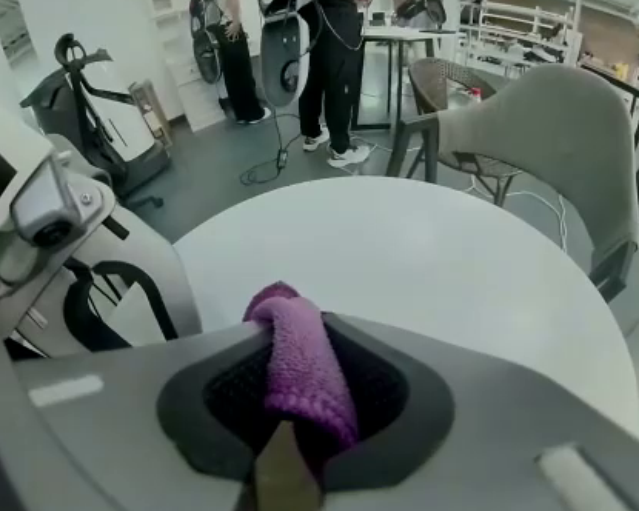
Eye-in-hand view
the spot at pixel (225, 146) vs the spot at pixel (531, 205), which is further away the spot at pixel (225, 146)
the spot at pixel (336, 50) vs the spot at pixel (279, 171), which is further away the spot at pixel (279, 171)
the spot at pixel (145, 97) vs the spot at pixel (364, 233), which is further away the spot at pixel (145, 97)
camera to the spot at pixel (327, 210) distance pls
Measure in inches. about 10.2 inches
